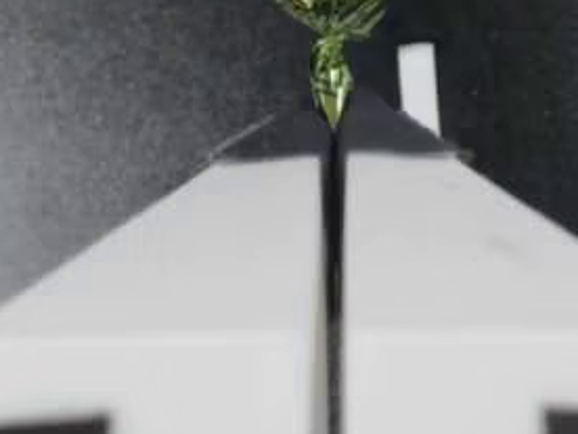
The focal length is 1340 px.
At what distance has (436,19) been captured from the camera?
352 mm

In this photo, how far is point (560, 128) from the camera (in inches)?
13.42

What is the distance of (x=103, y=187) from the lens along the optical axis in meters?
0.352

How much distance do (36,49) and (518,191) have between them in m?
0.135

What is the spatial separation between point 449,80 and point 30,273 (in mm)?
120

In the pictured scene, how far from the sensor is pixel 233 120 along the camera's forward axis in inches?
13.85

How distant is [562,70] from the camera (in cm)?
34.5

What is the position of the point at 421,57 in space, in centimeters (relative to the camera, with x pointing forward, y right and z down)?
(34.9, 3.5, -4.2)

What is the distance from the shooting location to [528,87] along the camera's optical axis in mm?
344

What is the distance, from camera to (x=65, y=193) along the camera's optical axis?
352mm

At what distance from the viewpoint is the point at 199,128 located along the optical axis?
0.352 meters

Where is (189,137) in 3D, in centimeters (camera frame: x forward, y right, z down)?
(35.2, -2.6, -2.1)

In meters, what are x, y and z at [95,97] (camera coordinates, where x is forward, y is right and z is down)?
(0.358, -0.052, -0.032)

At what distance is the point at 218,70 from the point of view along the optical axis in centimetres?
35.6
